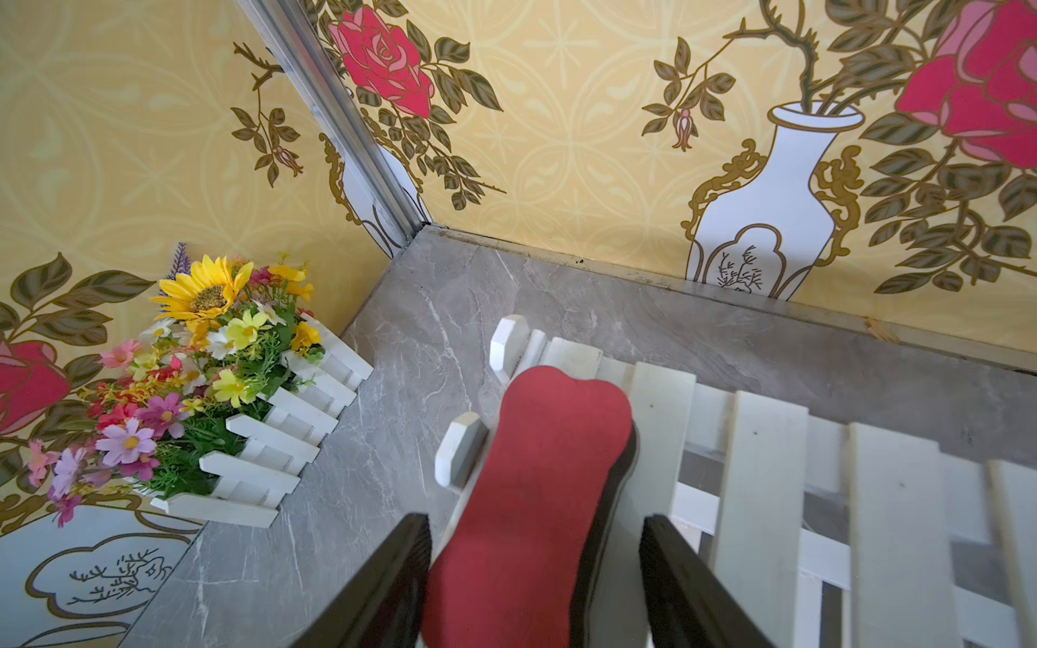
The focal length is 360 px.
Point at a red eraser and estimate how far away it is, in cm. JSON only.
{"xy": [549, 448], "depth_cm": 9.8}
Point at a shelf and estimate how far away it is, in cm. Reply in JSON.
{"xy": [769, 448], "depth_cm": 10.4}
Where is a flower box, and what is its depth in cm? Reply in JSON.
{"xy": [224, 392], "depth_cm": 31.9}
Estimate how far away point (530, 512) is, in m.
0.091
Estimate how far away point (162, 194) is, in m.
0.357
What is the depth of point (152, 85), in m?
0.331
